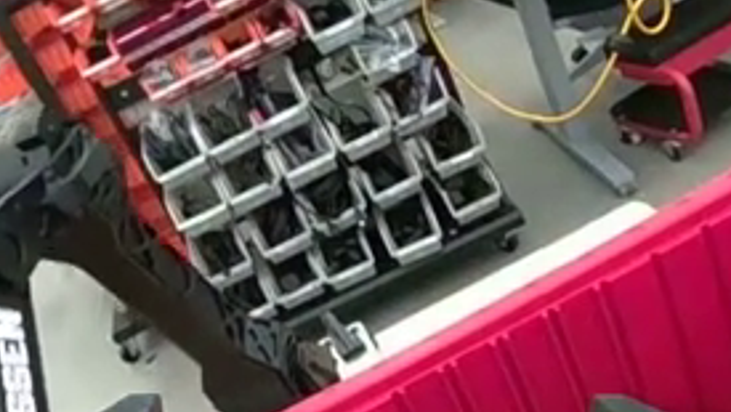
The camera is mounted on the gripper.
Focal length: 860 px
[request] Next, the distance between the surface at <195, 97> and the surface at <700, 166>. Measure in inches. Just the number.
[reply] 53.3
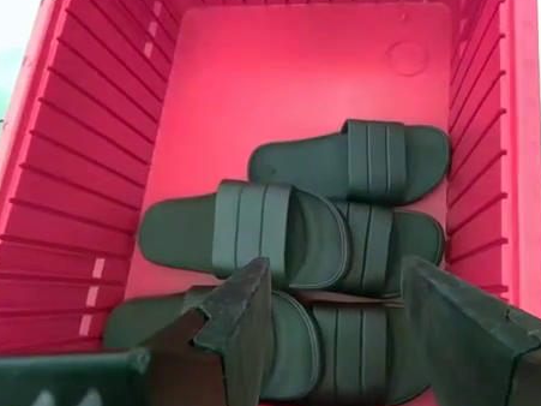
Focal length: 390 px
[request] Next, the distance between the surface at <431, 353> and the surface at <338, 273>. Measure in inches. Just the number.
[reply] 11.2
